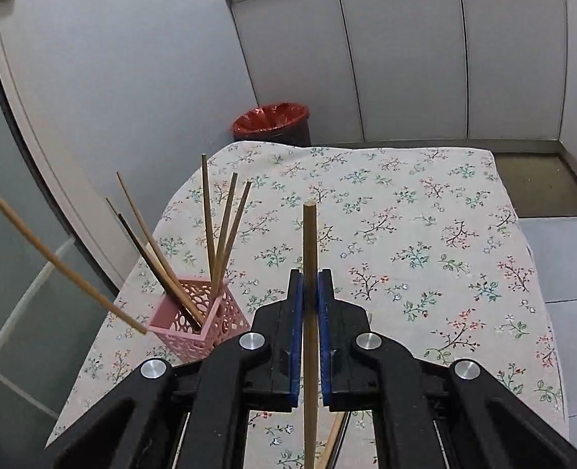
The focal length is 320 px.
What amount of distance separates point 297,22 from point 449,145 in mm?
708

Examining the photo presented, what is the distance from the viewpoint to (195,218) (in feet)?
1.901

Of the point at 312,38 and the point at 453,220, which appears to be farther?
the point at 312,38

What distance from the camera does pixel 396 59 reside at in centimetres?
88.3

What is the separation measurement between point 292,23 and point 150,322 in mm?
1019

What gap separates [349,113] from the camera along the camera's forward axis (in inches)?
42.41

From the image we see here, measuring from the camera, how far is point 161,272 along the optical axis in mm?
317

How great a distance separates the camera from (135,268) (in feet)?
1.632

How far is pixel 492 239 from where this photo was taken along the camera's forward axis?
370 millimetres

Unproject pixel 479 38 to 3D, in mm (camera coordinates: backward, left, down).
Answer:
(-727, -609, -617)

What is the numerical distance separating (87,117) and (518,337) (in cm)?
79.1

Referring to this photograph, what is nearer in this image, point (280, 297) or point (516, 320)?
point (516, 320)

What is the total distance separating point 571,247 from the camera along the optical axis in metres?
0.614

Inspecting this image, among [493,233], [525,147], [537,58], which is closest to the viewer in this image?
[493,233]

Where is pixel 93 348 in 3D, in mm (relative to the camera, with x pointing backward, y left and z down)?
(-397, 301, 182)

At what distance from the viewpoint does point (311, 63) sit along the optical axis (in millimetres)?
988

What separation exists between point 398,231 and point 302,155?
303mm

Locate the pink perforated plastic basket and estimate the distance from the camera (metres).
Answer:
(223, 324), 0.312 metres
